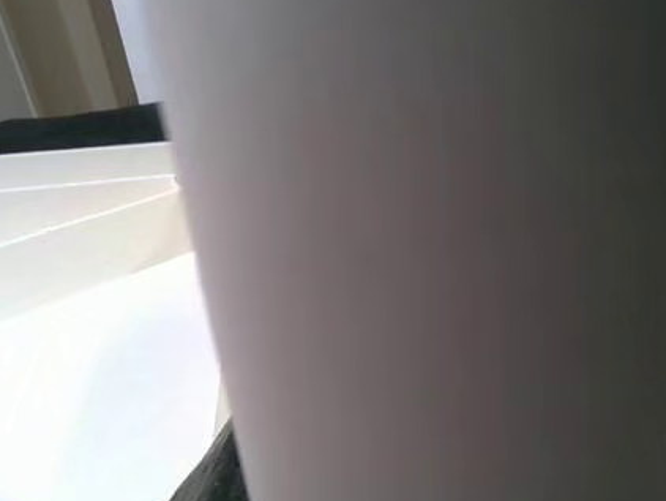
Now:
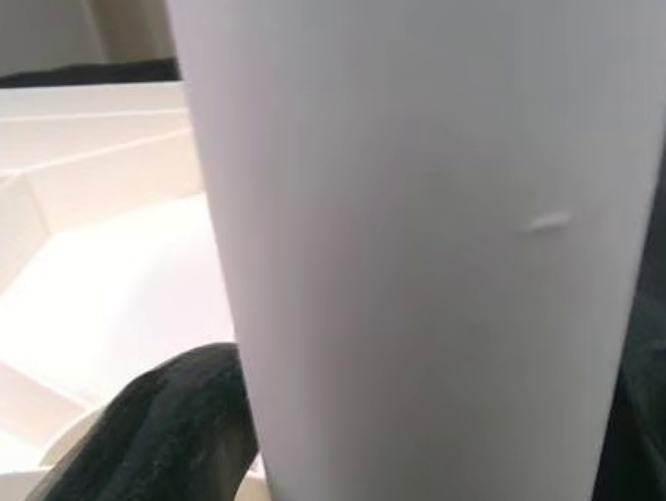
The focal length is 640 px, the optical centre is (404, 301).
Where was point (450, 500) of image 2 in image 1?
out of view
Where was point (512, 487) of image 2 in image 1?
out of view
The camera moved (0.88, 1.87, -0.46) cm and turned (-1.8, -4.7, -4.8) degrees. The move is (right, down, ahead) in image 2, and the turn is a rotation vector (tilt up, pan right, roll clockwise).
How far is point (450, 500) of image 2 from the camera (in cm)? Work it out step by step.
In image 1: out of view, so can't triangulate
Estimated depth ≈ 6.2 cm
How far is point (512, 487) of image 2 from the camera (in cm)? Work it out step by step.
In image 1: out of view, so can't triangulate
Estimated depth ≈ 6.3 cm
